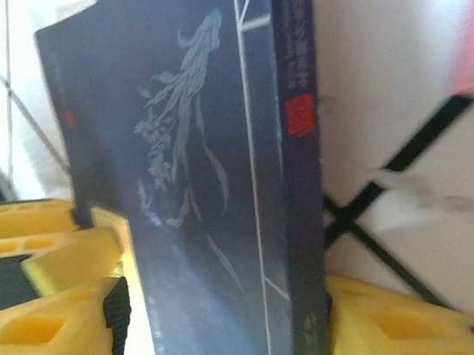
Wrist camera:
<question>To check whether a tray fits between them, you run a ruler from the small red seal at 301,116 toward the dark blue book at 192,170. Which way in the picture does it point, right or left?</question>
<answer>Left.</answer>
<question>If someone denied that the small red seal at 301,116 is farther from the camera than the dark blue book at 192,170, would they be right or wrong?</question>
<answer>Right.</answer>
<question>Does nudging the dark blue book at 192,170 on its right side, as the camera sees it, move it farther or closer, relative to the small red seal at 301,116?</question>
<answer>Farther.</answer>
